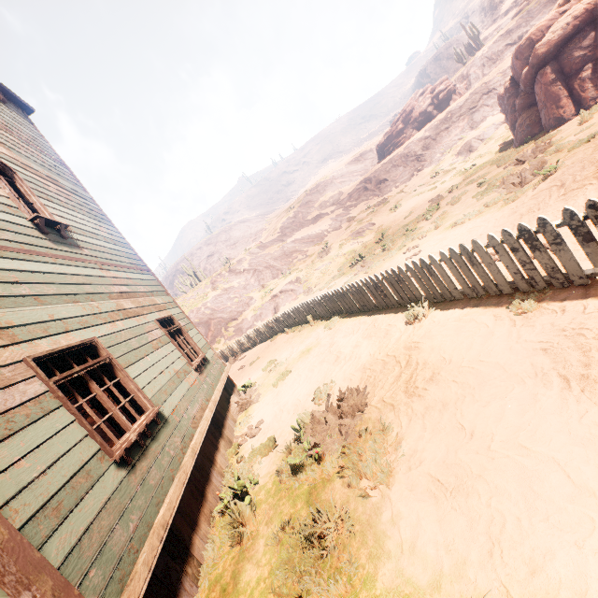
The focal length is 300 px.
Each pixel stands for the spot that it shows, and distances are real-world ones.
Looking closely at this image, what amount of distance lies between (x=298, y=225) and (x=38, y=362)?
43907 mm

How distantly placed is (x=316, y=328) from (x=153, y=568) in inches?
341

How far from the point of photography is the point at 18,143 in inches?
281

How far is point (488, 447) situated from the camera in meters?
2.67

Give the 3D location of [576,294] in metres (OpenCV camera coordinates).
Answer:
(3.37, -0.05, 3.62)

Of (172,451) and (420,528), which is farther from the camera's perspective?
(172,451)

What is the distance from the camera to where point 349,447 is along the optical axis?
12.4 feet

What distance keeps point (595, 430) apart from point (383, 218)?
24961 millimetres

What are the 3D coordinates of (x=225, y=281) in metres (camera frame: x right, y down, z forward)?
(-8.57, -2.02, 34.94)

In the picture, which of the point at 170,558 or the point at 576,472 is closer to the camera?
the point at 576,472

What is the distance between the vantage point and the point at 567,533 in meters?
1.86

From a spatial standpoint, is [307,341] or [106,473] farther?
[307,341]

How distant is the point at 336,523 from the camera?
2.87 m

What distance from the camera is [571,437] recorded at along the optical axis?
2.32 metres

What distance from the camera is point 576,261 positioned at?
3.62 meters

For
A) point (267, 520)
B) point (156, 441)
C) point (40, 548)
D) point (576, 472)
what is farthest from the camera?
point (156, 441)

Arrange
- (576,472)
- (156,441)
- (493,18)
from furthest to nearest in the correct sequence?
1. (493,18)
2. (156,441)
3. (576,472)

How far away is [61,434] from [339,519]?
2.94 m

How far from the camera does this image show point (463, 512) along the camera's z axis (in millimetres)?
2348

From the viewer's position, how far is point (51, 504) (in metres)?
2.57

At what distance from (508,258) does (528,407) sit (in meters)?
2.39

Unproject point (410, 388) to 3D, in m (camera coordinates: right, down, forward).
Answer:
(1.57, 1.25, 4.20)

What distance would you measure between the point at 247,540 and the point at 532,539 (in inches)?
121
